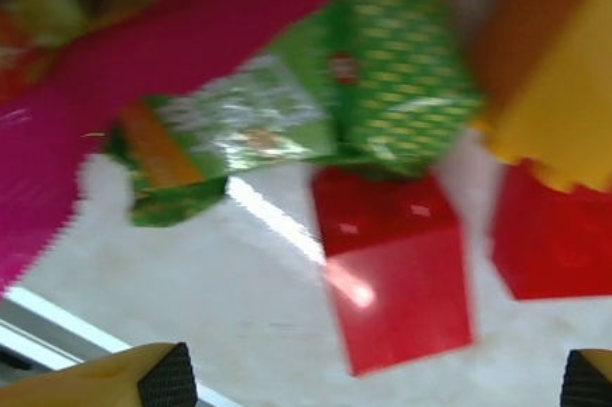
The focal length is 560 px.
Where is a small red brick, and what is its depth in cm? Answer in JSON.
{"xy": [397, 269], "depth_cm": 12.0}
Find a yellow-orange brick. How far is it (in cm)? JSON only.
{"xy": [588, 74], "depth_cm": 10.6}
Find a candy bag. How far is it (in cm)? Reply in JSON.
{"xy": [60, 96], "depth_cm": 8.7}
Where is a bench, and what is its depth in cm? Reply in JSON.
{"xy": [257, 351], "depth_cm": 16.5}
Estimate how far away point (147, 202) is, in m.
0.12
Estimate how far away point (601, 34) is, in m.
0.10
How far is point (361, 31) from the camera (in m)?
0.11
